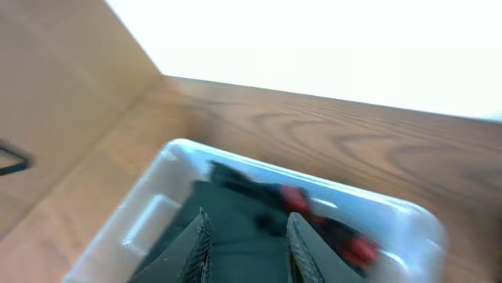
gripper advance to level with the container seen at x=150, y=220 ... 24.8 centimeters
the container seen at x=150, y=220 lateral offset from jaws ... left: 16.2 centimeters
